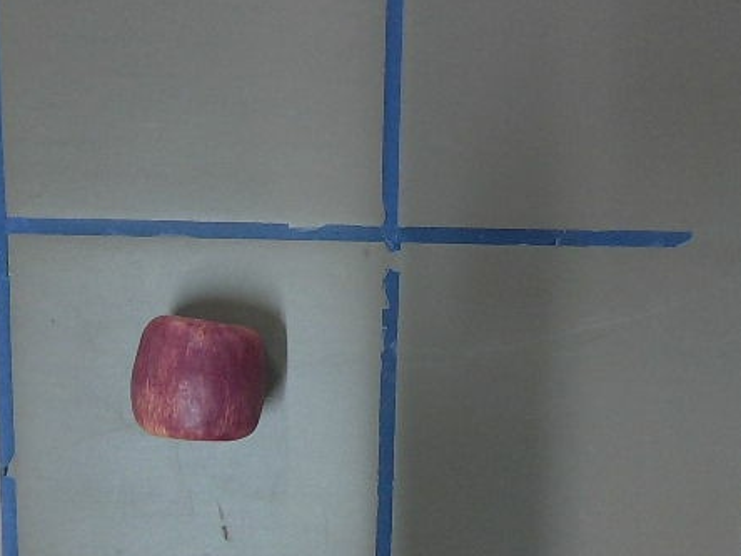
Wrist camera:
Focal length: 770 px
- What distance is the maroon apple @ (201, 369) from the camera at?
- Approximately 42.6 cm.
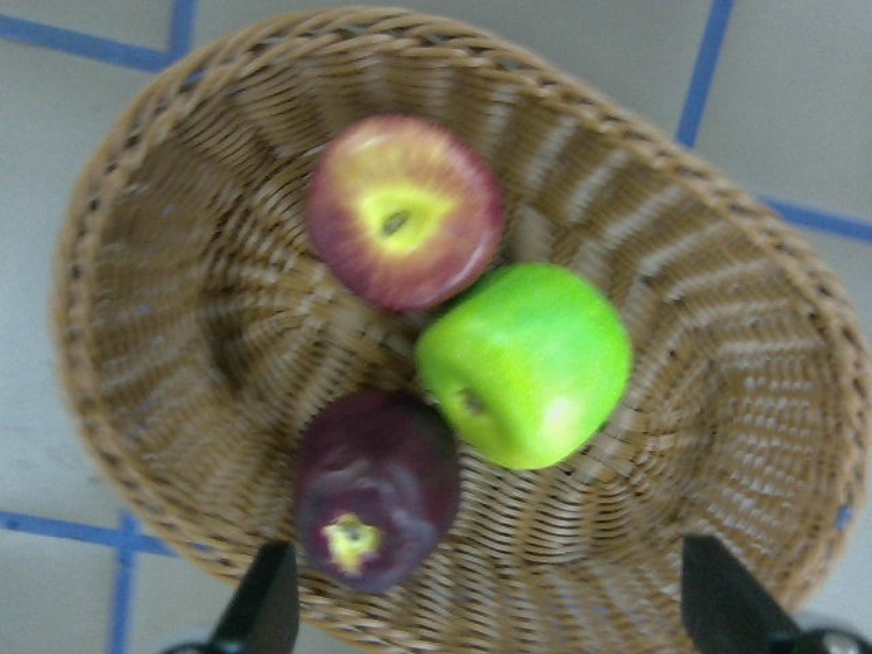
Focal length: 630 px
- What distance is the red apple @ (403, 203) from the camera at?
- Approximately 22.4 cm.
